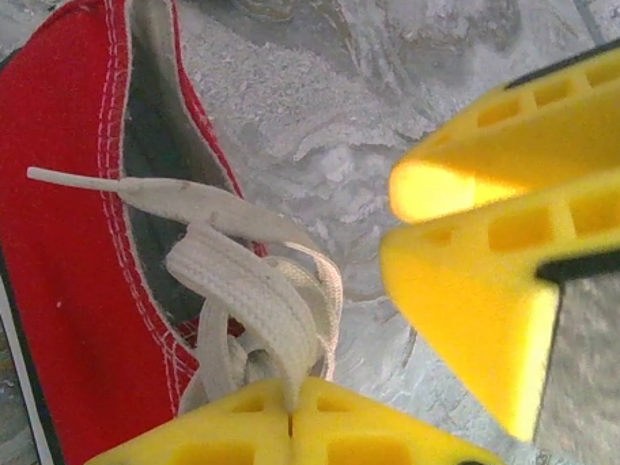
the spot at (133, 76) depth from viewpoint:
5 in
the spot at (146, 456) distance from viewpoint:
3 in
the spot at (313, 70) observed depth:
10 in
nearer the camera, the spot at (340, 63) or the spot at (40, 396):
the spot at (40, 396)
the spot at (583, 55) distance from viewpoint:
5 in
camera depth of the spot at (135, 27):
5 in
